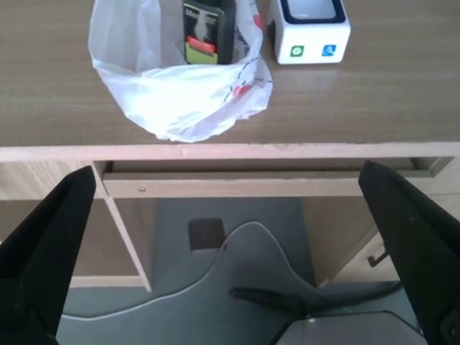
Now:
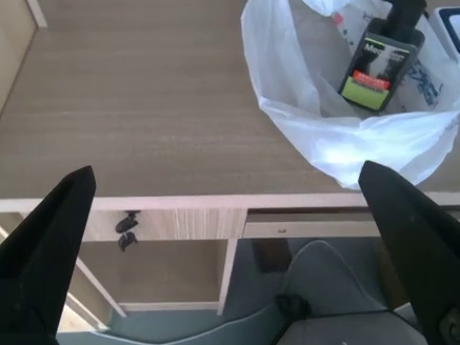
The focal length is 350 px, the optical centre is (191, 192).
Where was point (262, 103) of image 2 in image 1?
[95, 65]
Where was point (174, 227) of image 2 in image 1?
[37, 183]
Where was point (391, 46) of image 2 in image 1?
[203, 10]
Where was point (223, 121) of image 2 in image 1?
[73, 84]
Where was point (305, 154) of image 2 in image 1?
[122, 107]
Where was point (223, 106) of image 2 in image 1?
[78, 72]
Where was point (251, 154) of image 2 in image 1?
[88, 112]
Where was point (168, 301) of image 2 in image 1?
[96, 275]
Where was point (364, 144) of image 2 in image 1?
[155, 94]
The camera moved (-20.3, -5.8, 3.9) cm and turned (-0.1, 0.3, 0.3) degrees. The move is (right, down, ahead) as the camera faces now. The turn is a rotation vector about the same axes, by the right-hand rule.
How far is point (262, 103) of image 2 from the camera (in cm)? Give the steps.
Same point in image 1: (95, 65)
Lens distortion: small
With the camera's turn undone = (95, 65) rotated by (0.1, -0.3, -0.3) degrees = (92, 65)
Disparity in x = 92 - 262 = -170 px
Pixels from centre = 92 - 191 = -99 px
Depth = (focal length * move right - pixels from centre * move ahead) / disparity = (350 * (-20.3) - (-99) * 3.9) / (-170) = (-7105 - (-386.1)) / (-170) = -6718.9 / (-170) = 39.5 cm
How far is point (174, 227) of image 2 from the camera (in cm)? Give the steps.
Same point in image 1: (37, 183)
Lens distortion: small
With the camera's turn undone = (37, 183) rotated by (0.1, -0.3, -0.3) degrees = (35, 183)
Disparity in x = 35 - 174 = -139 px
Pixels from centre = 35 - 191 = -156 px
Depth = (focal length * move right - pixels from centre * move ahead) / disparity = (350 * (-20.3) - (-156) * 3.9) / (-139) = (-7105 - (-608.4)) / (-139) = -6496.6 / (-139) = 46.7 cm
